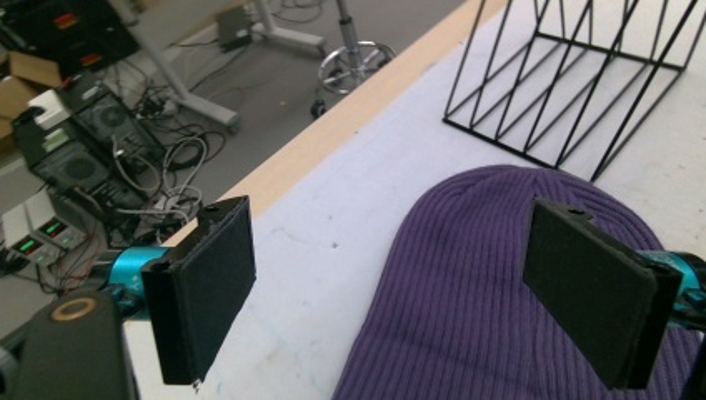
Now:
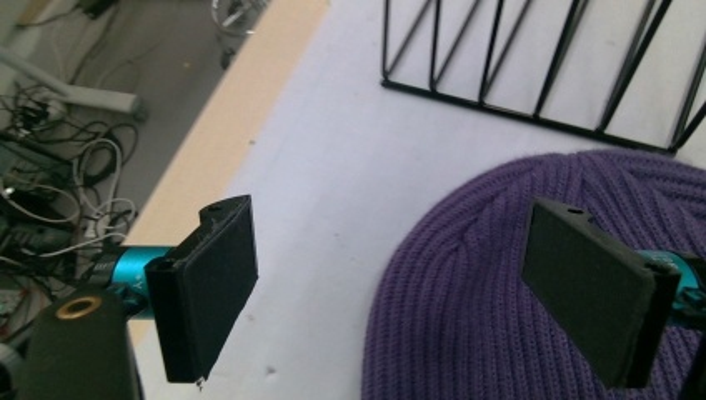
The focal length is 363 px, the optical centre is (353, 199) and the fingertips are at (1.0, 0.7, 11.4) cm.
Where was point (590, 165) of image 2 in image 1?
[541, 174]
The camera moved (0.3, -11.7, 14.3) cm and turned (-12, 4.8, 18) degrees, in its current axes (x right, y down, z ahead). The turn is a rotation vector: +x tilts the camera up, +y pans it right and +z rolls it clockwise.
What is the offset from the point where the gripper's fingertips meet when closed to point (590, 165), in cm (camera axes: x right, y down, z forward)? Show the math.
Match in image 1: (541, 174)
Lens distortion: small
Without the rotation = (541, 174) rotated by (12, -4.8, -18) degrees = (484, 45)
Parallax in y = 45 - 165 = -120 px
Pixels from centre = 45 - 199 = -154 px
Depth = (focal length * move down - pixels from centre * move ahead) / parallax = (363 * (-11.7) - (-154) * 14.3) / (-120) = (-4247.1 - (-2202.2)) / (-120) = -2044.9 / (-120) = 17.0 cm
Right of the camera = (x - centre x) * depth / focal length = (590 - 353) * 17.0 / 363 = 11.1 cm
Down from the camera = (y - centre y) * depth / focal length = (165 - 199) * 17.0 / 363 = -1.6 cm
From the fingertips = (right, down, depth) - fingertips = (11.1, -1.6, 17.0) - (1.0, 0.7, 11.4) = (10.1, -2.3, 5.6) cm
Between the fingers? no
